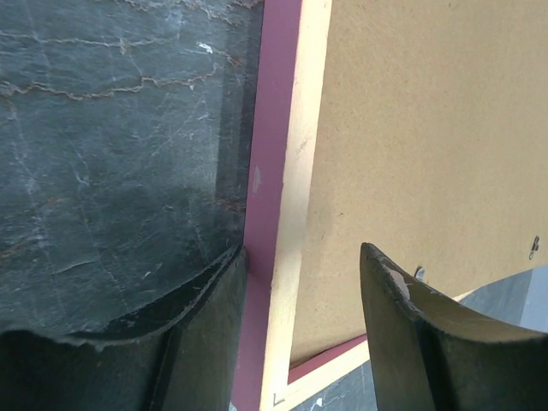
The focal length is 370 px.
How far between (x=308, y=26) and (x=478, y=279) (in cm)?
24.2

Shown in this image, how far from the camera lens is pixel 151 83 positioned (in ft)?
0.381

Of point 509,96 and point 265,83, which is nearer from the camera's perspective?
point 265,83

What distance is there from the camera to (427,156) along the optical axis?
0.645 ft

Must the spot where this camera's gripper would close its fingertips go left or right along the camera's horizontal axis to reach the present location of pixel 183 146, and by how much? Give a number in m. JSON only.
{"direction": "left", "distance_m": 0.042}

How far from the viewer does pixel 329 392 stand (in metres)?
0.223

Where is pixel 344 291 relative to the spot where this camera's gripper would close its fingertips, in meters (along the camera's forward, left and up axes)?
(0.031, -0.023, -0.023)

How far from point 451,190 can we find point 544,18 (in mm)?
159

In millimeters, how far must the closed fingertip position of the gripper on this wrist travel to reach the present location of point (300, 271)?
13

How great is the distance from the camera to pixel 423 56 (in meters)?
0.176

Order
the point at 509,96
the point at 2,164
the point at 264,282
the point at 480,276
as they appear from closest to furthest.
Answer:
the point at 2,164 < the point at 264,282 < the point at 509,96 < the point at 480,276

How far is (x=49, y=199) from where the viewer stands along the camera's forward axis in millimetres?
105

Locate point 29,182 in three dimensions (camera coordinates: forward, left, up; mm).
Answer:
(101, 63, 6)

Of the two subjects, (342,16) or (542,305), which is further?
(542,305)

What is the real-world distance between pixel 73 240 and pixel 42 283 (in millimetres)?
14

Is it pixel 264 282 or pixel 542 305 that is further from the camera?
pixel 542 305

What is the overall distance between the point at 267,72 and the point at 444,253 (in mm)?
171

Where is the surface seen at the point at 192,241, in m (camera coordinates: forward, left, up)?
(0.138, 0.029, -0.013)

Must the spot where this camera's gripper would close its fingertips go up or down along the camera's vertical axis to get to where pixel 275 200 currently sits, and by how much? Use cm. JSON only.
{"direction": "up", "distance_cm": 2.1}

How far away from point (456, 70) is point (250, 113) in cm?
12.9

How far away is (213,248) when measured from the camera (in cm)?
14.5

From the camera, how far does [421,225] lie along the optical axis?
0.210 metres

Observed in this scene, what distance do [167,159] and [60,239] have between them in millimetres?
38

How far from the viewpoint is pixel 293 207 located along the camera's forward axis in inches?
5.35

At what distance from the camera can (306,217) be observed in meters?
0.152

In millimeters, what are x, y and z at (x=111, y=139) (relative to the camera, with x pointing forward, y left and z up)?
(112, 47, 19)

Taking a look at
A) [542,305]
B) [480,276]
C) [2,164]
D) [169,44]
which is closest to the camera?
[2,164]
